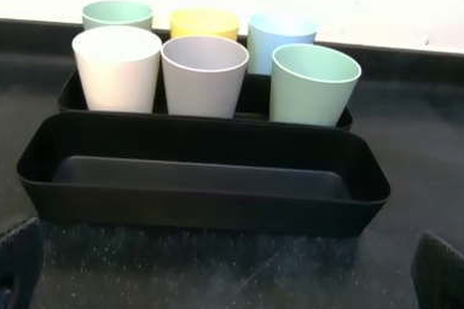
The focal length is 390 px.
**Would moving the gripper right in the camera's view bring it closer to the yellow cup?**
no

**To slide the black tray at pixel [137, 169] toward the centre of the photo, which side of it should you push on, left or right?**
left

